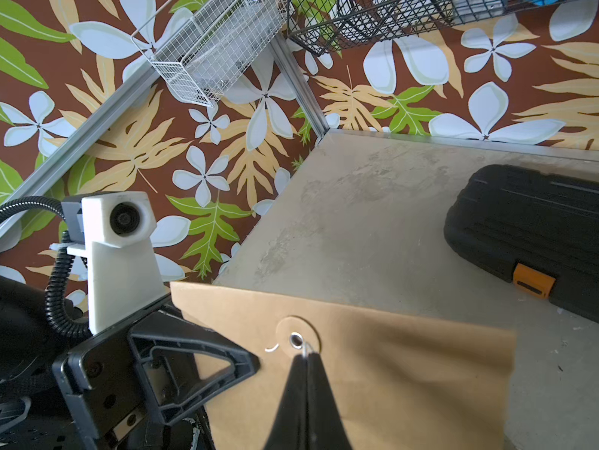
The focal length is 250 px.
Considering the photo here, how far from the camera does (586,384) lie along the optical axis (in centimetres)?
27.3

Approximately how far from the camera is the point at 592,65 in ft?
1.086

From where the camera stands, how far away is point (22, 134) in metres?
0.450

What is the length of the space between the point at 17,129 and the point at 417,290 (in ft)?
2.402

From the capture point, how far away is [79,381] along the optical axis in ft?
0.457

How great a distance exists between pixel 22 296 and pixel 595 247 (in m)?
0.532

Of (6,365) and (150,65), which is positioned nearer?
(6,365)

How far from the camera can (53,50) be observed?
1.457 ft

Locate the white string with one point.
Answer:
(305,347)

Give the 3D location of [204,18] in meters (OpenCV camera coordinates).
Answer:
(-0.204, -0.415, 0.548)

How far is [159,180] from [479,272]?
0.676 m

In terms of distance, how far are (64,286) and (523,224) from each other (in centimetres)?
48.3

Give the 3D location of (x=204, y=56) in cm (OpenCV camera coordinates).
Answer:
(-18.3, -30.4, 49.0)

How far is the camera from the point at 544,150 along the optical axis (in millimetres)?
436

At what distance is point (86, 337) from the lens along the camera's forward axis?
0.182 metres

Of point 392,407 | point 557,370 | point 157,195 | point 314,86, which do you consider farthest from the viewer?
point 314,86

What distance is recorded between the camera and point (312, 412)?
6.7cm

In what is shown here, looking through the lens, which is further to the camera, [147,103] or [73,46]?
[147,103]
